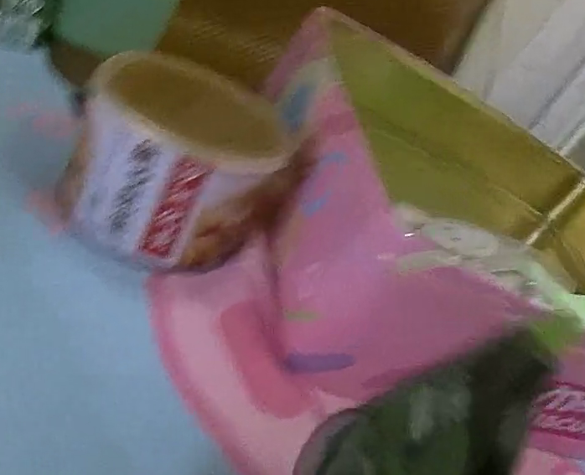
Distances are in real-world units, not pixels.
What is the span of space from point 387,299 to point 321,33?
0.658ft

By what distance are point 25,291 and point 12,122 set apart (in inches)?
4.48

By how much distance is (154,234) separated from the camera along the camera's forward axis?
8.71 inches

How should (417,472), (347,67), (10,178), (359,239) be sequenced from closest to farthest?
1. (417,472)
2. (359,239)
3. (10,178)
4. (347,67)

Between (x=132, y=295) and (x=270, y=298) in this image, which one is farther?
(x=270, y=298)

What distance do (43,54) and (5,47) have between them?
25mm

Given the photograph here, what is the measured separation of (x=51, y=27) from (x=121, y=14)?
0.045m

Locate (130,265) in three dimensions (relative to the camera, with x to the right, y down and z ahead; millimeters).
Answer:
(-60, 8, 225)

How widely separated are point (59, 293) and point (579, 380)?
0.201 metres

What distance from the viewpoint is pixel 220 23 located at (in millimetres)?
457

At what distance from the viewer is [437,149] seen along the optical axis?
19.63 inches

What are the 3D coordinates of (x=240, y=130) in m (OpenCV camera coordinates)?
(-0.020, -0.041, 0.237)

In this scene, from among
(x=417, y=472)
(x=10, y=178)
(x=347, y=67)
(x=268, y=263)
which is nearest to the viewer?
(x=417, y=472)

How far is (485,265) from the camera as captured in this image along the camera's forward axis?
310 mm

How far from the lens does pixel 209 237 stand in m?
0.232

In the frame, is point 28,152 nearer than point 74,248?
No

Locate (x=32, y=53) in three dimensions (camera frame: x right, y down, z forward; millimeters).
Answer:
(-158, -116, 342)

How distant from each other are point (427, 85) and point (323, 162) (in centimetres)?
24.7

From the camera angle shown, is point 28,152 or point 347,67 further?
point 347,67

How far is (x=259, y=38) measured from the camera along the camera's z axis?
47.7 centimetres

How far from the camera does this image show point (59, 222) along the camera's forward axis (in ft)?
0.737

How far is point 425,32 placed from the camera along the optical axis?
53.5 cm

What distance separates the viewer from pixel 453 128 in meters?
0.489
